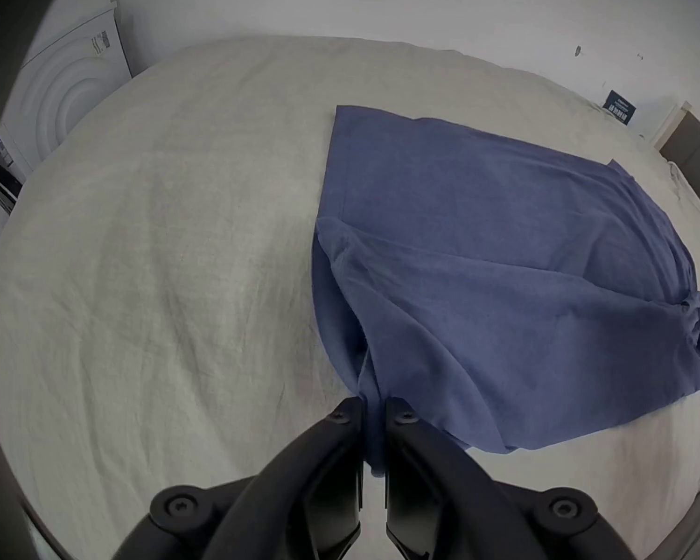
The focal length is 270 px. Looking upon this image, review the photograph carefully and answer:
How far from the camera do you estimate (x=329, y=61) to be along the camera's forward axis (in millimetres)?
400

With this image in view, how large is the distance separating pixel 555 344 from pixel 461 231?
0.124m

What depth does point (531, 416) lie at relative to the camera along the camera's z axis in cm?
14.6

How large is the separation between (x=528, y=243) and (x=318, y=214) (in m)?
0.186

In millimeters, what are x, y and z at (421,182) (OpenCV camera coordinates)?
(64, -89, 224)

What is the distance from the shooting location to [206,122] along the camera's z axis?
0.274 metres

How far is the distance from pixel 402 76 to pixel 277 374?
1.600 feet

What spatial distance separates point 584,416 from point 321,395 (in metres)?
0.218

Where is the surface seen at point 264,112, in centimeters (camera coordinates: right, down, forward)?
(-11.2, -21.0, 28.2)

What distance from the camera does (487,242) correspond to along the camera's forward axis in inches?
7.81

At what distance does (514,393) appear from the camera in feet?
0.501

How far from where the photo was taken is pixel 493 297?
0.176m

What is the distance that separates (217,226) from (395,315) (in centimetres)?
16.3

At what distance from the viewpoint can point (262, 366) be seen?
157 mm

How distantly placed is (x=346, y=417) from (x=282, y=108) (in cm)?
34.6

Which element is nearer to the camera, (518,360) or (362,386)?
(362,386)

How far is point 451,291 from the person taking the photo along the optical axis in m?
0.176

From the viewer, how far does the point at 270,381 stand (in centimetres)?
15.4

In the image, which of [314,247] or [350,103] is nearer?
[314,247]

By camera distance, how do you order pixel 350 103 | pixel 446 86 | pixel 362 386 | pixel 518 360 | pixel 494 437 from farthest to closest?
pixel 446 86 → pixel 350 103 → pixel 518 360 → pixel 494 437 → pixel 362 386

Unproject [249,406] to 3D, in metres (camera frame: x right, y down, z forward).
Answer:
(-0.064, 0.078, 0.146)

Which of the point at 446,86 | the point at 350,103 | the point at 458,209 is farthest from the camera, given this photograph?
the point at 446,86

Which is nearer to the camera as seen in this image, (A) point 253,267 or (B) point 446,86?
(A) point 253,267
